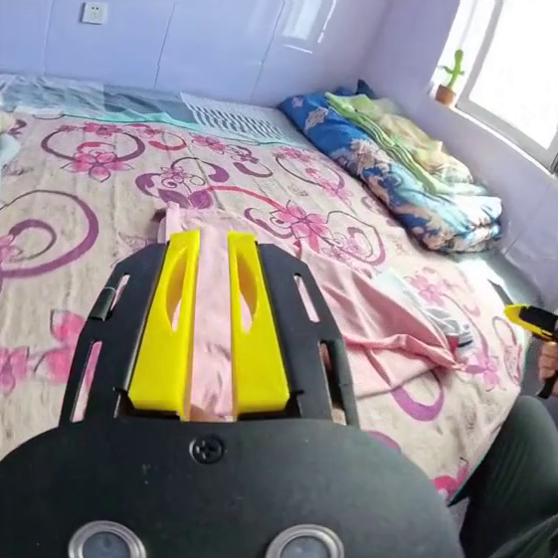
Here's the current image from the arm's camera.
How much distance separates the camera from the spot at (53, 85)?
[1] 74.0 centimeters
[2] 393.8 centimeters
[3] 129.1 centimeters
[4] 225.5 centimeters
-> [1]
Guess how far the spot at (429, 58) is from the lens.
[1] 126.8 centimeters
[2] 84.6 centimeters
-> [1]
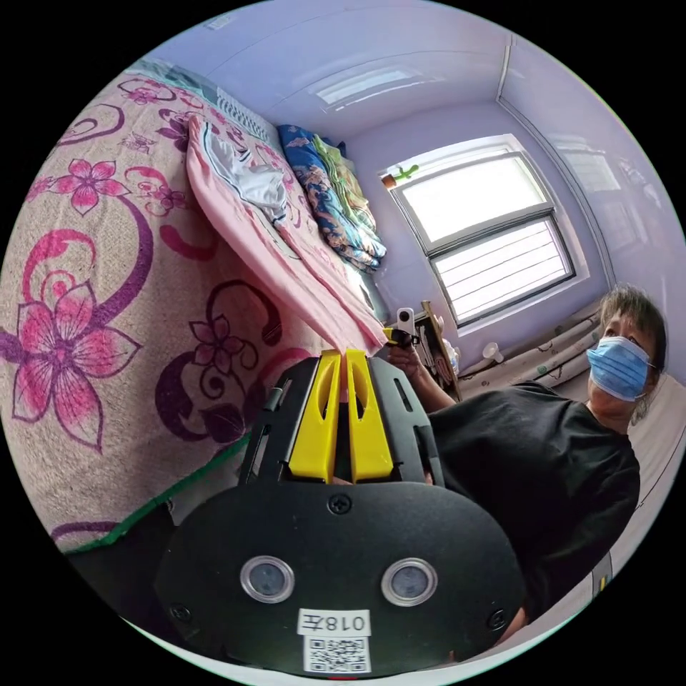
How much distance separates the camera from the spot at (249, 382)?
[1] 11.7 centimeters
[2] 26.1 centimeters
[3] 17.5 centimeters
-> [2]
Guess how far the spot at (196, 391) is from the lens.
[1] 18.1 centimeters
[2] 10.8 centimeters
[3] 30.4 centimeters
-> [1]
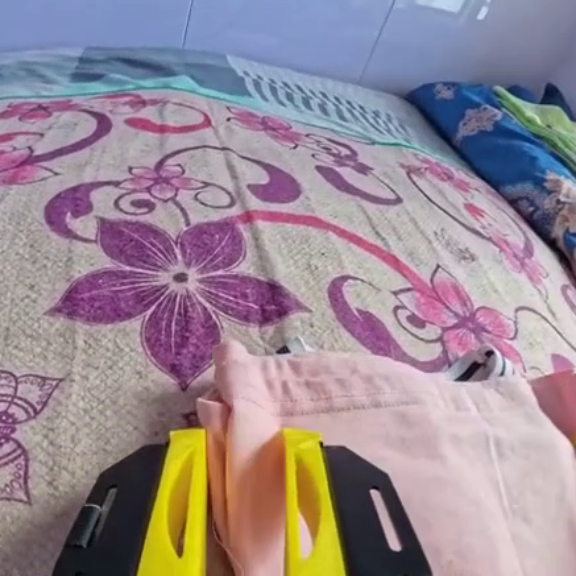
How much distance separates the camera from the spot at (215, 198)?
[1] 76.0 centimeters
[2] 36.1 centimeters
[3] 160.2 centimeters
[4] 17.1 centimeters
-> [2]
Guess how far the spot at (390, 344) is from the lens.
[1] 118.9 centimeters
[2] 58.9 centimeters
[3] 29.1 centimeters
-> [3]
